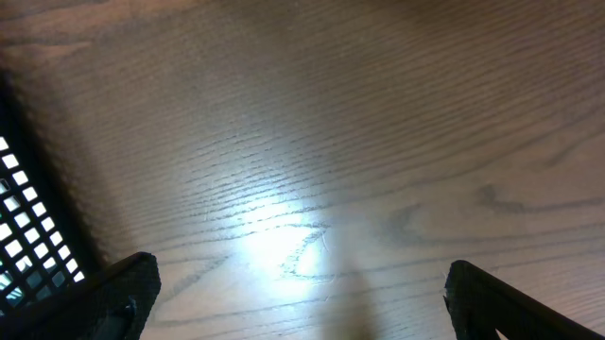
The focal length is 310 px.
The gap from the gripper tips to the black basket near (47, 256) is around 213 mm.
